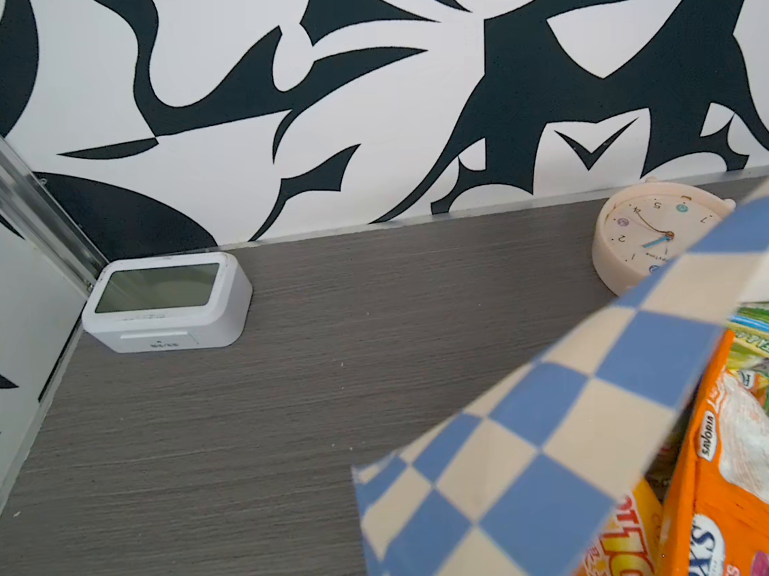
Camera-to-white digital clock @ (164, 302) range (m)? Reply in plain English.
Seen from the camera, the white digital clock @ (164, 302) lies at a depth of 0.415 metres.
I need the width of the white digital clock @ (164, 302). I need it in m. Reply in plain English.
The physical width of the white digital clock @ (164, 302) comes out to 0.085 metres.
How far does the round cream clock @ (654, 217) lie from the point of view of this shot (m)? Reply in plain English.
The round cream clock @ (654, 217) sits 0.428 metres from the camera.
